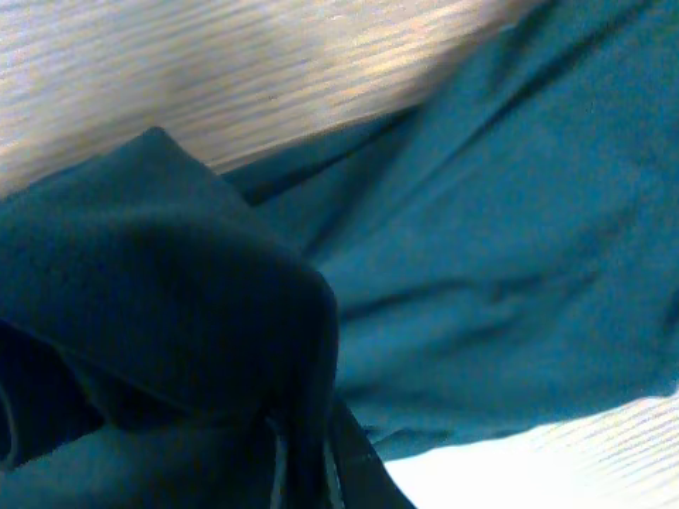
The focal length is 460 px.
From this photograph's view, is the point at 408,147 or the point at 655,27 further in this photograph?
the point at 655,27

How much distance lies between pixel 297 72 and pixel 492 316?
15.5 cm

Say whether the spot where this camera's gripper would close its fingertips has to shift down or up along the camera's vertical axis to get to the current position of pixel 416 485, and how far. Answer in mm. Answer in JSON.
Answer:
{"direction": "down", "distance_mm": 79}

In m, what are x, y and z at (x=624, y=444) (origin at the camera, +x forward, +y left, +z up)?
(0.243, -0.144, -0.097)

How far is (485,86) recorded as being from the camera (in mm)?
233

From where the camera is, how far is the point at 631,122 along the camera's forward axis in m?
0.248

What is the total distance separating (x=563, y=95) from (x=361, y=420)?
0.191m

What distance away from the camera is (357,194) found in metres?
0.225

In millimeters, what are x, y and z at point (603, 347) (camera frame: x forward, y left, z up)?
(239, -131, -46)

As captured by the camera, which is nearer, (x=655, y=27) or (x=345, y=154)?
(x=345, y=154)

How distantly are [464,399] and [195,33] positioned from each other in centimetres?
22.4

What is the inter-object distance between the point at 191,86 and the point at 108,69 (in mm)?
41

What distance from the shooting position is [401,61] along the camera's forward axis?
0.238 metres

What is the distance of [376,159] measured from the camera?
0.750ft

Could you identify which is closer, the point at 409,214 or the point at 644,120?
the point at 409,214

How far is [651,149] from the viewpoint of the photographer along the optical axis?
0.814 feet

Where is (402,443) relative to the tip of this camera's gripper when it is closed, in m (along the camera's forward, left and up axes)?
(0.128, -0.038, -0.057)

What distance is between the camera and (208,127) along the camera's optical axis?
0.222 m

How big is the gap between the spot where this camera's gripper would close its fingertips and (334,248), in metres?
0.130

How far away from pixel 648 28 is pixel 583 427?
20.9 cm

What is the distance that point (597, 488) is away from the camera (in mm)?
239

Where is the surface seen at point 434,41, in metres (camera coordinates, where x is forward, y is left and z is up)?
(0.242, -0.049, 0.110)

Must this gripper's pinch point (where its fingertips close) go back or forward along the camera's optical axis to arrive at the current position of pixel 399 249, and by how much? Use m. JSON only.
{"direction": "forward", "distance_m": 0.132}

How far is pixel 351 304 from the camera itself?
22.2 cm

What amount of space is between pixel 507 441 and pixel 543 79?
0.183m
